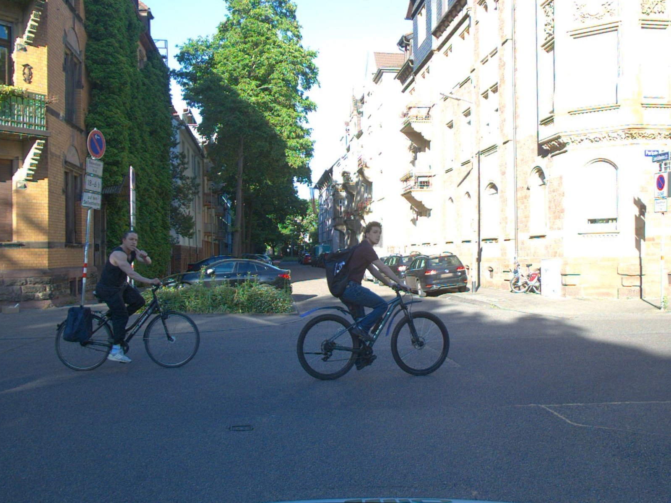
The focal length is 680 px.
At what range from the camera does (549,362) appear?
887 cm

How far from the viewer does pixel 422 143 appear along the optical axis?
3839 centimetres

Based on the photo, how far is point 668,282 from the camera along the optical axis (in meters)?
19.2

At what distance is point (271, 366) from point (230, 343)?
7.49ft

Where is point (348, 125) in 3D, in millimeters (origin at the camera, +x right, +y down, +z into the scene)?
(1550, -14158, 79686)

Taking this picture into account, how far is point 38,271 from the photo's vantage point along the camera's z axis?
18.3 m

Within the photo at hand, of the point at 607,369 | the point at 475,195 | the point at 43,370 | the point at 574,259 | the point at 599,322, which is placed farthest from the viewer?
the point at 475,195

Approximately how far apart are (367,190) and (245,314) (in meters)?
42.0

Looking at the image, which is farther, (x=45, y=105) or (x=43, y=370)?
(x=45, y=105)

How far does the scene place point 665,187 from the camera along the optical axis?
1619 centimetres

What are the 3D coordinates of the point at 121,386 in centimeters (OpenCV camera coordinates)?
(-241, 145, 773)

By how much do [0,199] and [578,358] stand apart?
49.0ft

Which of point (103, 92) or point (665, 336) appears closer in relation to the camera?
point (665, 336)

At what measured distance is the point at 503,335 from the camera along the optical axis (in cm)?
1140

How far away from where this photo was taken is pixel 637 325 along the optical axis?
12.6 meters

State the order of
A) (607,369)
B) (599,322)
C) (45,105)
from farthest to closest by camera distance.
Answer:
(45,105) > (599,322) > (607,369)

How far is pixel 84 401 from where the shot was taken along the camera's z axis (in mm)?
6989

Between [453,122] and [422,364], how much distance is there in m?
26.1

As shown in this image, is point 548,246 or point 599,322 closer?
point 599,322

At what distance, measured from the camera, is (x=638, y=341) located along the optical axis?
1049 centimetres

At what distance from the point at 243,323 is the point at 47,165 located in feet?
23.9

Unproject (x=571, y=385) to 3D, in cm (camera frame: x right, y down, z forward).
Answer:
(264, 143, 750)

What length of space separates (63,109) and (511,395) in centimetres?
1678
